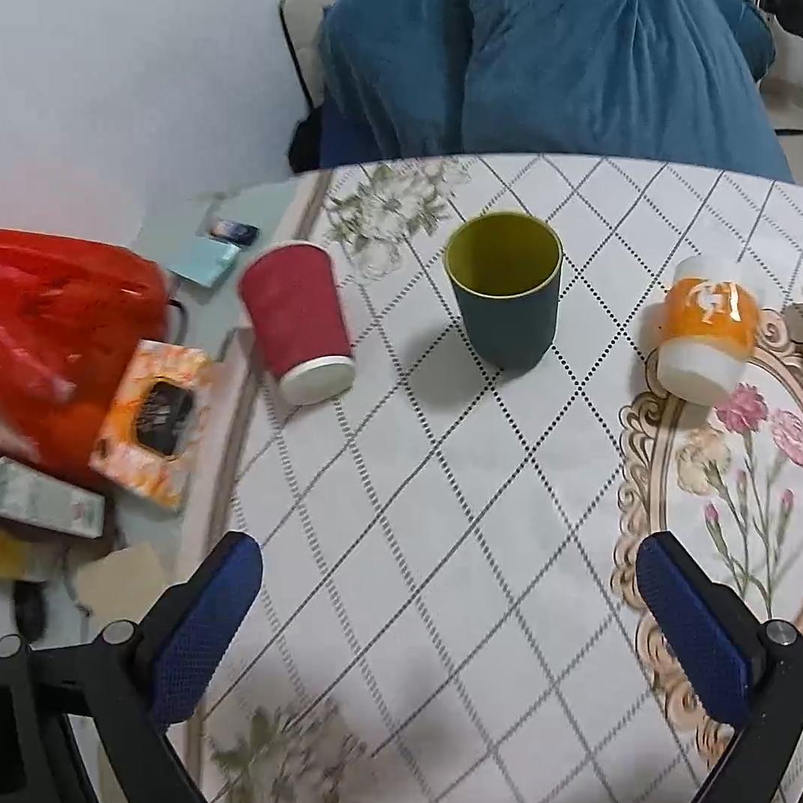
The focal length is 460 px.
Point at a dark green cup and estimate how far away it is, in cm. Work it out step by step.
Location: (503, 262)
Edges: (453, 287), (559, 295)
Apparent span = √((559 - 453)² + (295 - 287)²) = 106 px
Physical span ≈ 6.4 cm
Distance from the camera = focal length · physical span / apparent span = 460 · 6.4 / 106 = 27.8 cm
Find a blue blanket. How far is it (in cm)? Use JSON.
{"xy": [519, 22], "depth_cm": 44.6}
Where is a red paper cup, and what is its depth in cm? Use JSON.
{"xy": [287, 289], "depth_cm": 32.3}
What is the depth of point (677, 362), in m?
0.271
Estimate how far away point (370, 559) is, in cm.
30.8
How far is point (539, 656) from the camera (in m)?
0.263
